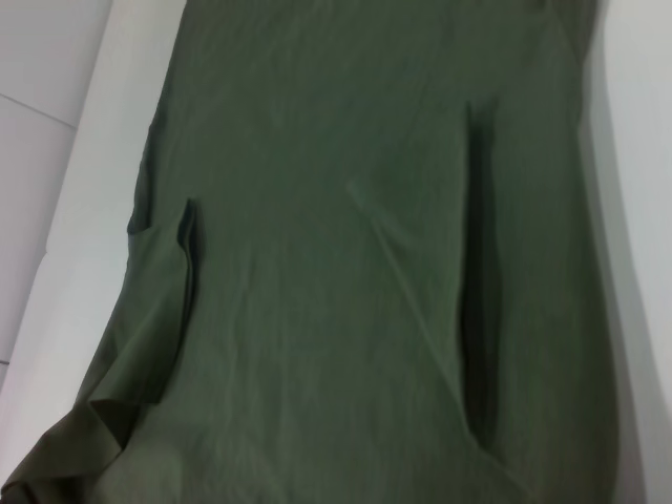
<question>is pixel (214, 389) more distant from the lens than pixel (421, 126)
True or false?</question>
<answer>true</answer>
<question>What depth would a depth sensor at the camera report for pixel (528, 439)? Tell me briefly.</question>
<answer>9.2 inches from the camera.</answer>
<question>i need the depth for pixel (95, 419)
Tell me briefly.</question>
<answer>Roughly 19.8 inches from the viewpoint.</answer>
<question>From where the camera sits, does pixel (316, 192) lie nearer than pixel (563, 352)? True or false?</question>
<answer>false</answer>
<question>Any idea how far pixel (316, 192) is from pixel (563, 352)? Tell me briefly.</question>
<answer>Approximately 8.0 inches.</answer>
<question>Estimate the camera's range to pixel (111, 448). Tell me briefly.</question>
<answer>19.6 inches or so.</answer>
